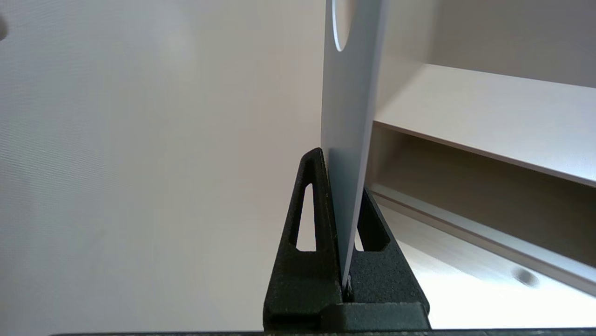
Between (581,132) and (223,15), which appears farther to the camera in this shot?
(581,132)

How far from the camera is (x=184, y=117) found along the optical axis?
1.137ft

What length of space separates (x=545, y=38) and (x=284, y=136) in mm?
976

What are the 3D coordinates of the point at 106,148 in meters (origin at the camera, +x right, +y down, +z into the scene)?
(-0.173, -0.022, 0.273)

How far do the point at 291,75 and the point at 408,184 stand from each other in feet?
2.942

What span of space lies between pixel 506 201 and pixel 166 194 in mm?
1266

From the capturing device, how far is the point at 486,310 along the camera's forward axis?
947 mm

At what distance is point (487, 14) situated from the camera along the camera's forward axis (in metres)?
1.005

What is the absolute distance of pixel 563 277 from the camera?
3.173ft

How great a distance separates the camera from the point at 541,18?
94.0 centimetres

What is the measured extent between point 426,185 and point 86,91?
123.6 centimetres

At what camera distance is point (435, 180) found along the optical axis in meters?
1.272

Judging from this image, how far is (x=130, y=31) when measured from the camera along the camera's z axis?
272 millimetres

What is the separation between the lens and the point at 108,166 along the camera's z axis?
0.276 metres

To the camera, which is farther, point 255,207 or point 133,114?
point 255,207

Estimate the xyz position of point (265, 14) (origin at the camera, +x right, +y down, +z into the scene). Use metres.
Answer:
(-0.049, -0.232, 0.447)

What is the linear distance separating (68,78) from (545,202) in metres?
1.443

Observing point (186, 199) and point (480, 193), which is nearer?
point (186, 199)

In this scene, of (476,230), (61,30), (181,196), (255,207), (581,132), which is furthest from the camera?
(476,230)

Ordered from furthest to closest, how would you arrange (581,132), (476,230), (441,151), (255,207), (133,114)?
(441,151) > (476,230) > (581,132) > (255,207) > (133,114)

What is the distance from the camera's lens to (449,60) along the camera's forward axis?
1.162 m

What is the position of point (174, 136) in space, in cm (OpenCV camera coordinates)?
(-13.8, -3.9, 33.9)

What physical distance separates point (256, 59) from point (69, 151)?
0.926 ft
